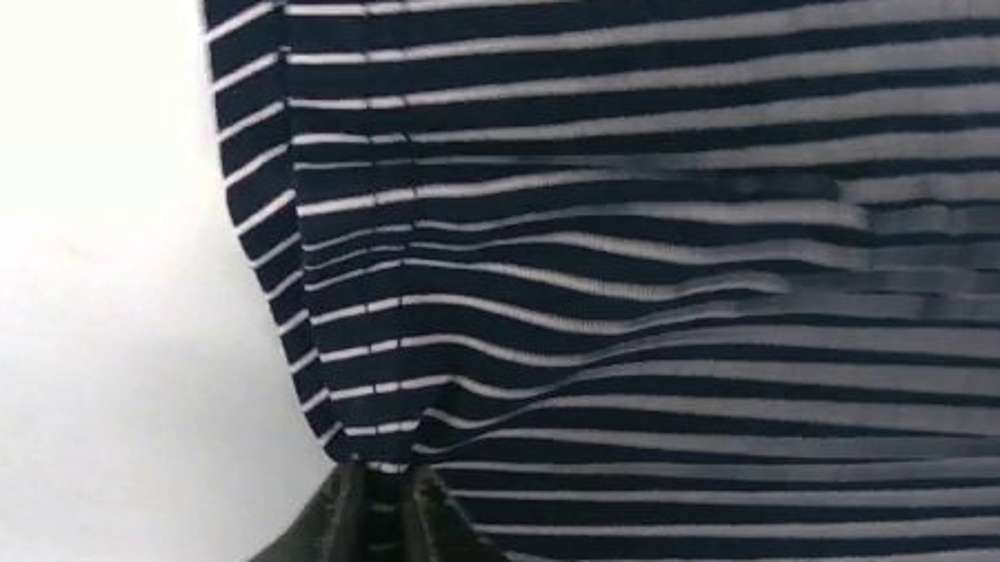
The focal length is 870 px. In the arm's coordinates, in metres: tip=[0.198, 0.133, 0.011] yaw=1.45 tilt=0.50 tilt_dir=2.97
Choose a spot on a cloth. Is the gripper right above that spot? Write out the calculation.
Cloth: pixel (654, 165)
Spot straight below the gripper: (378, 467)
Gap right in the image ≈ 0.044 m
Gap up in the image ≈ 0.051 m
Image right, in the arm's axes = (cos(yaw), sin(yaw)) = (cos(1.45), sin(1.45)) = (0.121, 0.993)
Image up, in the arm's axes = (-sin(yaw), cos(yaw)) = (-0.993, 0.121)
Move = gap right · image right + gap up · image up = 0.044 · (0.121, 0.993) + 0.051 · (-0.993, 0.121) = (-0.045, 0.050) m
Target = tip + move = (0.198, 0.133) + (-0.045, 0.050) = (0.153, 0.183) m
Distance to move = √((-0.045)² + 0.050²) = 0.067 m
Lined up (within 0.02 m)? 0.067 ≥ 0.02, so no
